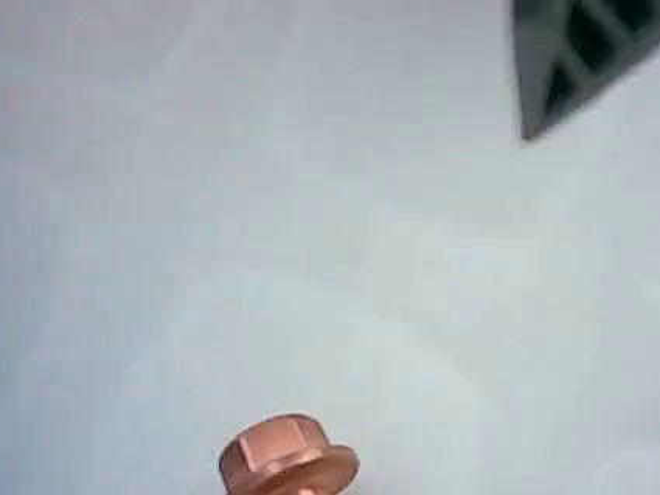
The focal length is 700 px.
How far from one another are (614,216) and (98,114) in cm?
17.0

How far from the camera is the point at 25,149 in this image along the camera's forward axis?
8.59 inches

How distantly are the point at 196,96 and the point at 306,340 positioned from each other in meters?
0.088

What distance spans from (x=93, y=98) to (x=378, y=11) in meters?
0.093

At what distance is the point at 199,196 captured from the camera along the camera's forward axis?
0.228 meters

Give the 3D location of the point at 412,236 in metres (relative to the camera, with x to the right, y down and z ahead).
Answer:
(0.027, -0.004, 0.237)

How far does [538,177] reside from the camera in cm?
23.7

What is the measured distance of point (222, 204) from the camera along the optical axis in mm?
229

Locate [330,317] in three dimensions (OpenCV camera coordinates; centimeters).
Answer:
(0.0, 2.4, 23.9)

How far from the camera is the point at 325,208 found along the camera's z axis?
0.233 metres

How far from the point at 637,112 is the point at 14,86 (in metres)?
0.197

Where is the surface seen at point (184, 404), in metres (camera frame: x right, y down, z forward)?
(-0.051, 0.054, 0.239)

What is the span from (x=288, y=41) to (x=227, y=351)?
104mm

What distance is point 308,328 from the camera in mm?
239

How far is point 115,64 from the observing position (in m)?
0.217

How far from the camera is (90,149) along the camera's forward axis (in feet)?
0.724

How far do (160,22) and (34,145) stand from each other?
0.056m

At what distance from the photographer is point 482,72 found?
0.229 metres
